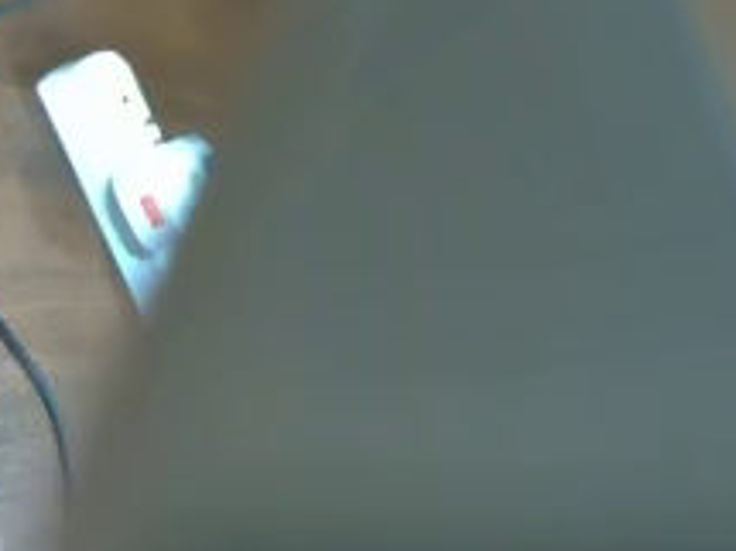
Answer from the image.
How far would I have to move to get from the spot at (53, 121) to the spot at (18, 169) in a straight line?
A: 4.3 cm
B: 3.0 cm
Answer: A
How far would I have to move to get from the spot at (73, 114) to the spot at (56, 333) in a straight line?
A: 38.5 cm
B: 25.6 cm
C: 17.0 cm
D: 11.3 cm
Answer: D
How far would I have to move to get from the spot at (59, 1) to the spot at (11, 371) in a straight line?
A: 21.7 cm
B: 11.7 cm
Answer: A
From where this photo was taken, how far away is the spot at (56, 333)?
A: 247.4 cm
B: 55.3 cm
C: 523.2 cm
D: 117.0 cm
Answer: B
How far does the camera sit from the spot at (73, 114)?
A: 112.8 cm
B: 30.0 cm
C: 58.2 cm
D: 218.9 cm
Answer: C
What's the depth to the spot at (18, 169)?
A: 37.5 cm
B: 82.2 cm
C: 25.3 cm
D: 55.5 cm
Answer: D
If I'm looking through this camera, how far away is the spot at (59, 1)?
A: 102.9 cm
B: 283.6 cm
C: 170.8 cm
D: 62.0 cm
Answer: D
